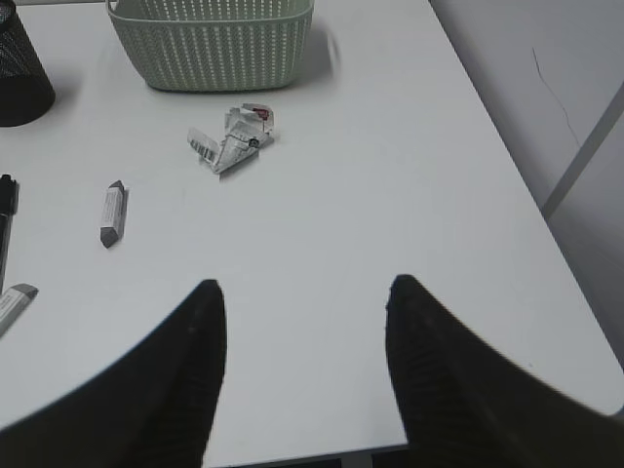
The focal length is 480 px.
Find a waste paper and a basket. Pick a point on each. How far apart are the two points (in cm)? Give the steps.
Waste paper: at (232, 137), depth ≈ 44.7 cm
Basket: at (209, 44), depth ≈ 45.8 cm
Difference across the image ≈ 9.4 cm
Depth difference = 45.8 − 44.7 = 1.1 cm
Total distance = √(difference across the image² + depth difference²) = √(9.4² + 1.1²) = 9.5 cm
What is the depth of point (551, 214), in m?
0.454
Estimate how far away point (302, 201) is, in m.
0.421
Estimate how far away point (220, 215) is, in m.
0.409
